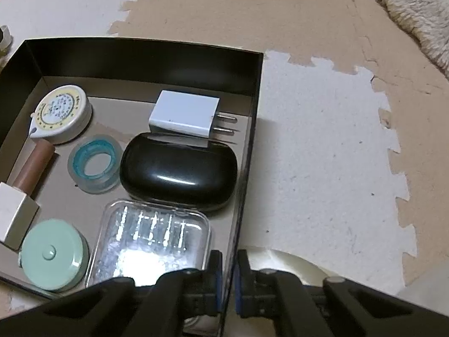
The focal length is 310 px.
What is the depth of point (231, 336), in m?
0.173
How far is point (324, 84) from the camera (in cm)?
28.8
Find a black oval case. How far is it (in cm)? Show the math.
Pixel: (173, 169)
Opposite edges: (172, 204), (185, 135)
Size in pixels = sqrt((185 - 172)^2 + (204 - 135)^2) = 70 px
Physical size: about 4.9 cm
Distance = focal length * physical size / size in pixels = 310 * 4.9 / 70 = 21.7 cm
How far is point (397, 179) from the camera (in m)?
0.245
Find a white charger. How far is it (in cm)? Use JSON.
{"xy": [177, 111], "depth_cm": 22.6}
